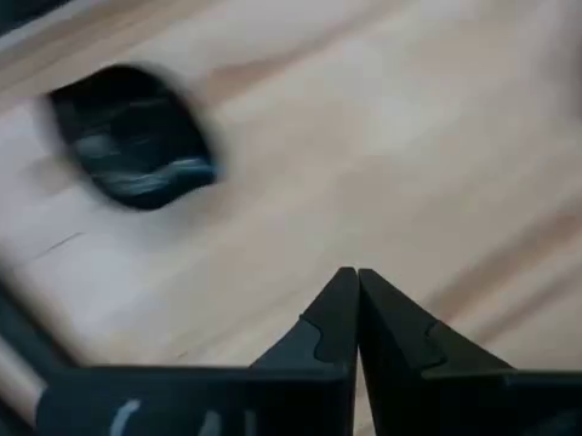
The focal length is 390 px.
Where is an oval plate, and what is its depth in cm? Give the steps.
Location: (130, 153)
Edges: (101, 71), (165, 205)
Apparent span = sqrt((165 - 101)^2 + (205 - 71)^2) = 148 px
Physical span: about 8.9 cm
Depth = focal length * physical span / apparent span = 390 * 8.9 / 148 = 23.5 cm
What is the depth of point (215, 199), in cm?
28.4
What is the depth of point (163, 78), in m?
0.243
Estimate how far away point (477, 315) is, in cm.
36.2
